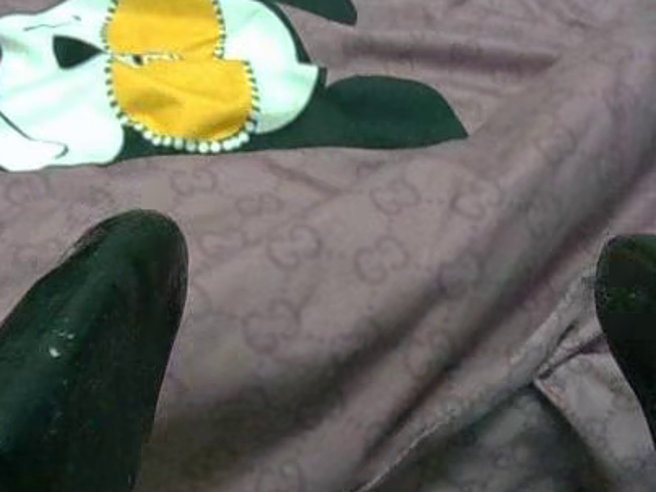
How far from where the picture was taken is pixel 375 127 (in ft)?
1.017

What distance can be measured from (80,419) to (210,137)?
0.782 ft

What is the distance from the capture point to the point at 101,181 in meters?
0.254

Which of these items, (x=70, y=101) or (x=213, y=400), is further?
(x=70, y=101)

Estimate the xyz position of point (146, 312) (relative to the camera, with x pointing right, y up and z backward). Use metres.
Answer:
(-0.023, -0.008, -0.086)

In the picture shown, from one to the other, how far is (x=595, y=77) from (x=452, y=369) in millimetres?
117

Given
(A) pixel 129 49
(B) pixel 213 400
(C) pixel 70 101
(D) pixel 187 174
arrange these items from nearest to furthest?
(B) pixel 213 400 < (D) pixel 187 174 < (C) pixel 70 101 < (A) pixel 129 49

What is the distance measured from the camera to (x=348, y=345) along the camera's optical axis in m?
0.188

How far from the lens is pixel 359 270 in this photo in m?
0.195

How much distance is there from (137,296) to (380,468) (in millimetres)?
133

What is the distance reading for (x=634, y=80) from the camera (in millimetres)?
230

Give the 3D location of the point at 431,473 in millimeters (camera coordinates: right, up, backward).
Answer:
(33, -72, -212)

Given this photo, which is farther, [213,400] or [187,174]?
[187,174]

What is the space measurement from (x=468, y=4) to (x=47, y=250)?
31.2 cm

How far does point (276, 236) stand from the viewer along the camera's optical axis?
197 mm

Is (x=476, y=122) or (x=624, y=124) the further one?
(x=476, y=122)

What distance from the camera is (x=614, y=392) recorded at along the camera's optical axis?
0.673 feet

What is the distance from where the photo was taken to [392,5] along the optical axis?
409mm

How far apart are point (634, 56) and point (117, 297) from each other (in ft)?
0.737

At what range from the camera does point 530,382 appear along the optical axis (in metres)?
0.207

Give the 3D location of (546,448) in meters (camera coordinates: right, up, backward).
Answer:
(0.071, -0.065, -0.213)

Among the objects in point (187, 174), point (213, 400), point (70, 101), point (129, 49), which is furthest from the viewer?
point (129, 49)

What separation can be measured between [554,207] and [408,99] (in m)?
0.132
